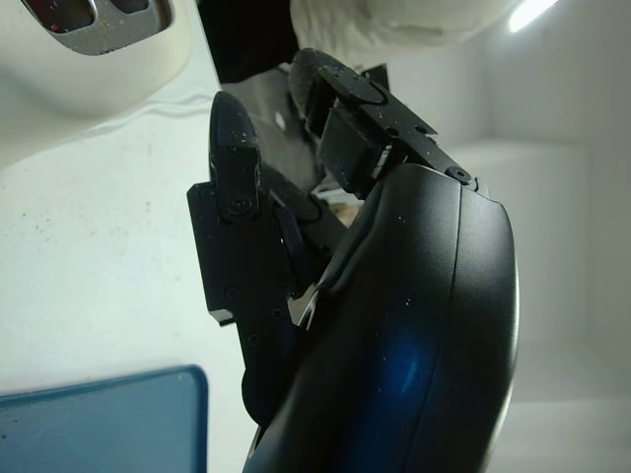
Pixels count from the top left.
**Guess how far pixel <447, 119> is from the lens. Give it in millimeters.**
2559

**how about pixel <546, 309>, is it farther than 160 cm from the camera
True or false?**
true

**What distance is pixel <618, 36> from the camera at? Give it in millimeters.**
1812

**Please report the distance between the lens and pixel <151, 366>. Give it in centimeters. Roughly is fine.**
28

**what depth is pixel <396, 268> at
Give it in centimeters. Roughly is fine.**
6

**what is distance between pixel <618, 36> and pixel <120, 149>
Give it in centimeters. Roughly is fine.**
296

